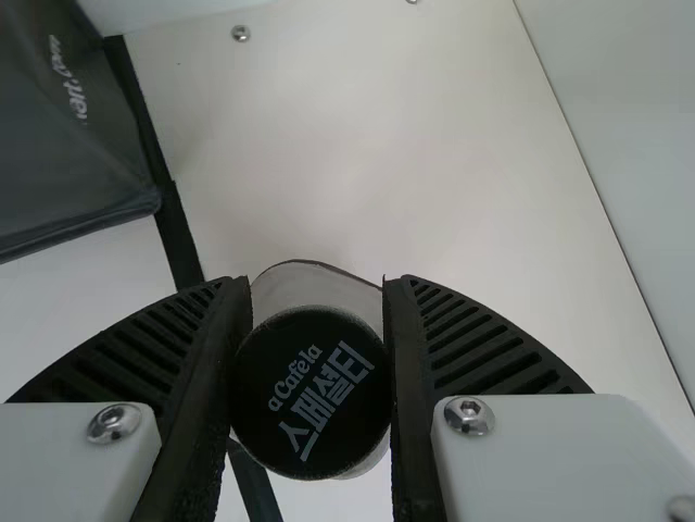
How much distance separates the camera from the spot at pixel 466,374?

Roughly 3.1 in.

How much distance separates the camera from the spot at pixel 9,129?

Roughly 6.3 in.

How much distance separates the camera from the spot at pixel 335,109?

Roughly 12.4 in.

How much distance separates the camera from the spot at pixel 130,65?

Roughly 11.6 in.

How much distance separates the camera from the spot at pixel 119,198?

Roughly 10.2 in.

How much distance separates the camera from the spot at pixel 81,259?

Roughly 10.6 in.

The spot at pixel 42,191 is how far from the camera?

Roughly 8.4 in.

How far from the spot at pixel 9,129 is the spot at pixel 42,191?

Roughly 2.4 in.

